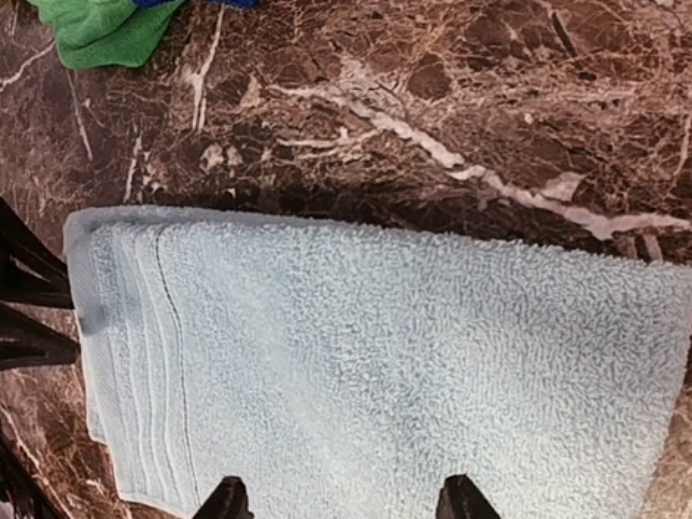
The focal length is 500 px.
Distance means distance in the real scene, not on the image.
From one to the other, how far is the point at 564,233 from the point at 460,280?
1.45 inches

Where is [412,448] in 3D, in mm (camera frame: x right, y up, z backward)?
(21, -61, -153)

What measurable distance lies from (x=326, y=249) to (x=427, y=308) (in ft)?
0.13

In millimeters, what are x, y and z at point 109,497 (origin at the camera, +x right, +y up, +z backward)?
(-170, -173, -311)

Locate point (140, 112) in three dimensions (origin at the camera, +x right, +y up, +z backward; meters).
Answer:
(-0.116, 0.082, -0.261)

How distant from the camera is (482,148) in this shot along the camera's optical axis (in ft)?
0.52

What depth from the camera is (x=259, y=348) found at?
187mm

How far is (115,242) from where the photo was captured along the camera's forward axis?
23.4 centimetres

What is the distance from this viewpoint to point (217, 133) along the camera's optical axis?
0.23 meters

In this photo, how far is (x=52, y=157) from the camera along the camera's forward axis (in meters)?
0.33

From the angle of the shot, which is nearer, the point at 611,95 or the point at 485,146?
the point at 611,95

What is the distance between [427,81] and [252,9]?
0.10m

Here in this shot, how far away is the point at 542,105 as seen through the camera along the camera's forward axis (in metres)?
0.14

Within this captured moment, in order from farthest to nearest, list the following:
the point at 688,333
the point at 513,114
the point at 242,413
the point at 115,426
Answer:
1. the point at 115,426
2. the point at 242,413
3. the point at 513,114
4. the point at 688,333

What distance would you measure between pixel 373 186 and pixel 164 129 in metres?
0.13

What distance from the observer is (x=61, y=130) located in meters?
0.32

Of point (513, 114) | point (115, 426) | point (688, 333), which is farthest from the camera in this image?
point (115, 426)

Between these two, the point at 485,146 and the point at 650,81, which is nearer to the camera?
the point at 650,81

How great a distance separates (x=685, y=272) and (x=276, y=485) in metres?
0.17

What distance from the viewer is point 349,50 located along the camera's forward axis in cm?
18.3

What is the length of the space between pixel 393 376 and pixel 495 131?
0.08 metres

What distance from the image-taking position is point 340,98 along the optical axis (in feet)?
0.61

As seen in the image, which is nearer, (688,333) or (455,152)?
(688,333)
